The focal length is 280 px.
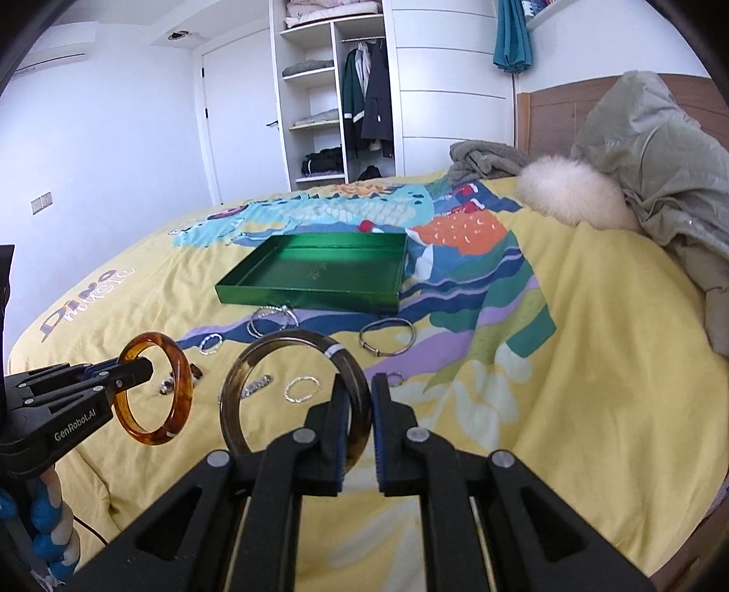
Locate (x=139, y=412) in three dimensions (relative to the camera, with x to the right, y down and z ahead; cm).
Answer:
(-28.5, 13.6, 25.5)

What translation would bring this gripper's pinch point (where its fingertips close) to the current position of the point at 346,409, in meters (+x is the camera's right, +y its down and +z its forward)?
(-0.006, 0.000, -0.036)

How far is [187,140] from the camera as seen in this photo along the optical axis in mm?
1898

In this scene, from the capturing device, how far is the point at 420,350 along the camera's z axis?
12.28 inches

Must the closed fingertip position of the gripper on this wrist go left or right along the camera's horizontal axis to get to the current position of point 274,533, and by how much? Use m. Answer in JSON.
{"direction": "left", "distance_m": 0.018}

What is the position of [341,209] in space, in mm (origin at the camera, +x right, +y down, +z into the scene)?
(-57, -281, 778)

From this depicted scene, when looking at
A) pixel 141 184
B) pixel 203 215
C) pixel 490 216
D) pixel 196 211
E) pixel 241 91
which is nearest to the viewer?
pixel 490 216

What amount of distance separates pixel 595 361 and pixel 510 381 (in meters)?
0.088

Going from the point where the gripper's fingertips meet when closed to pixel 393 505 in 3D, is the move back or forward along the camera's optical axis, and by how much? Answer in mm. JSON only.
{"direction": "forward", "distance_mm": 39}

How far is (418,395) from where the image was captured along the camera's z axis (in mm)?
258

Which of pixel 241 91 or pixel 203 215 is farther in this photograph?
pixel 241 91

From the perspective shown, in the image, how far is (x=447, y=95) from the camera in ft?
3.957

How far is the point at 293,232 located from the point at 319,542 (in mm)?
656

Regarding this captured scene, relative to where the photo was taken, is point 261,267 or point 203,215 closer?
point 261,267

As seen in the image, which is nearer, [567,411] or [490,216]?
[567,411]

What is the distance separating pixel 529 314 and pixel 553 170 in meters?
0.332

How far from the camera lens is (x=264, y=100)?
1807 millimetres

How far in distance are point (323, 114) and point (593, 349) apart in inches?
80.02

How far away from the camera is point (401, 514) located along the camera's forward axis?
161mm

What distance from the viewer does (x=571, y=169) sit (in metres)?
0.336

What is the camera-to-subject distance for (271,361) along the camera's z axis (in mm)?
325

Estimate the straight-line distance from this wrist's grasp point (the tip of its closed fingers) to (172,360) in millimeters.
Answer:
120

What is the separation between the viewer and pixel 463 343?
0.310m

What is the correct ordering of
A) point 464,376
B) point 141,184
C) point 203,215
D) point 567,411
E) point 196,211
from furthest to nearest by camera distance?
point 141,184 > point 196,211 > point 203,215 > point 464,376 > point 567,411

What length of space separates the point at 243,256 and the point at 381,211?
38.9cm

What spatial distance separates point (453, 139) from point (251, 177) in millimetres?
1802

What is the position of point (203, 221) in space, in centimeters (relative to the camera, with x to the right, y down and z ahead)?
(-66.3, -36.1, 100.6)
